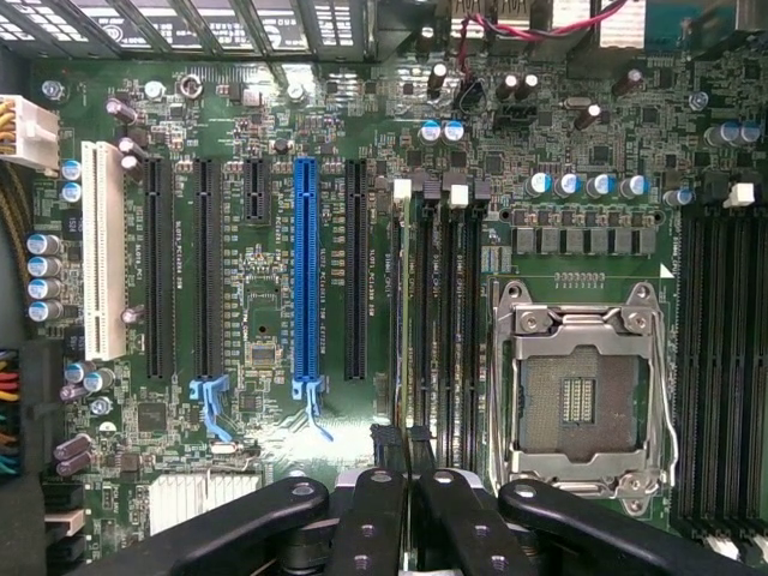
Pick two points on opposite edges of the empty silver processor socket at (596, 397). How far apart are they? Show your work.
Real span: about 7.7 cm
Edges: (488, 396), (667, 398)
Span in the image = sqrt((667 - 488)^2 + (398 - 396)^2) = 179 px
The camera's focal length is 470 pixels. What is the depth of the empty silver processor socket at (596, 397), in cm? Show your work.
Distance from the camera = focal length * real span / span in the image = 470 * 7.7 / 179 = 20.2 cm
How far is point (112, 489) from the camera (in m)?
0.202
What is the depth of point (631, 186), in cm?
19.4
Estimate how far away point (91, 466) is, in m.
0.201
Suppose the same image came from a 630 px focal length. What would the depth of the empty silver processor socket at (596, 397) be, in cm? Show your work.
Distance from the camera = focal length * real span / span in the image = 630 * 7.7 / 179 = 27.1 cm
